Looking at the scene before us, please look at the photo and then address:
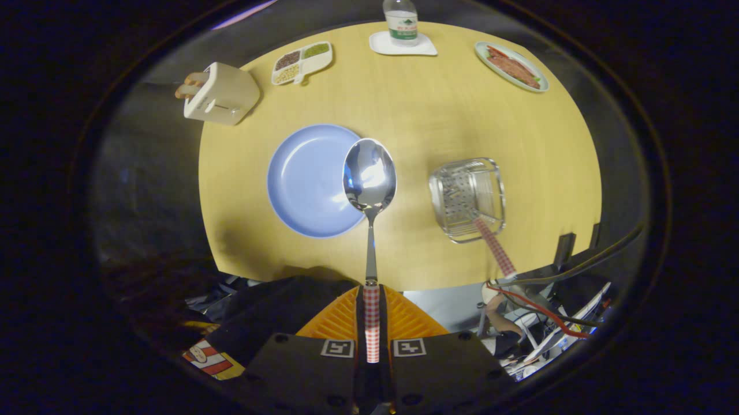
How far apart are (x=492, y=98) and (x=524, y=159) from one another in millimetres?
146

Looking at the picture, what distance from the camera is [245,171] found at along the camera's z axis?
343 millimetres

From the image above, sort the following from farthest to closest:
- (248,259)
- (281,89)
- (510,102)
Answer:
(248,259)
(281,89)
(510,102)

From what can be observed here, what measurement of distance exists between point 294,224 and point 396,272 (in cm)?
20.7

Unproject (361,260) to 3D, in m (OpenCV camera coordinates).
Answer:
(-0.023, 0.091, 0.325)

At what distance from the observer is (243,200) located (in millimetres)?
354

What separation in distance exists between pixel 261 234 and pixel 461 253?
15.77 inches

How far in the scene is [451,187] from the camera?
27.6 cm

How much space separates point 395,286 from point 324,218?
0.191m

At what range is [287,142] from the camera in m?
0.287

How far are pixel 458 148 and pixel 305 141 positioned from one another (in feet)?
0.856

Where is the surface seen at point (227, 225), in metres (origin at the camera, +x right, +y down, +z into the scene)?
(-0.372, 0.029, 0.376)

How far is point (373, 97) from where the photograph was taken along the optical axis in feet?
0.903

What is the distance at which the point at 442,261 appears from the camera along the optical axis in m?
0.302

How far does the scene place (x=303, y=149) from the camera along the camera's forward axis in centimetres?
30.1

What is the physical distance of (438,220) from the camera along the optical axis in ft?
0.884

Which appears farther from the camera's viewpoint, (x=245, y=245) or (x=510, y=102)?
(x=245, y=245)

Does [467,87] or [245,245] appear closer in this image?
[467,87]

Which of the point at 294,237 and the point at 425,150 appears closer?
the point at 425,150

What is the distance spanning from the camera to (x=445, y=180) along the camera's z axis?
0.276m

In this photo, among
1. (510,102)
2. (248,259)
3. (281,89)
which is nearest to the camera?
(510,102)

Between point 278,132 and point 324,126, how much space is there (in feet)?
0.407

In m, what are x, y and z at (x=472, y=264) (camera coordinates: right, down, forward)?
(0.175, 0.100, 0.294)
